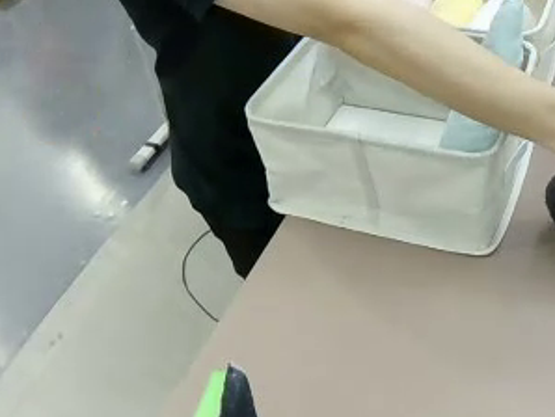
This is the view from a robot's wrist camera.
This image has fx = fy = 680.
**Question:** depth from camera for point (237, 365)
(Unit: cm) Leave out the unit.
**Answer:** 65.9

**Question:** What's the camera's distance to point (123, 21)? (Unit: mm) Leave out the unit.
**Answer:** 3236

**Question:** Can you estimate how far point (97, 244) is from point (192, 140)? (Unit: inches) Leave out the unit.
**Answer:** 51.1

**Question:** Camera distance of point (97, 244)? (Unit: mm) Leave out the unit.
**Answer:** 2127

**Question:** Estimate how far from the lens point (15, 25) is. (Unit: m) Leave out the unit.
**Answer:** 3.463

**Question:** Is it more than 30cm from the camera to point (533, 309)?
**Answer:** yes

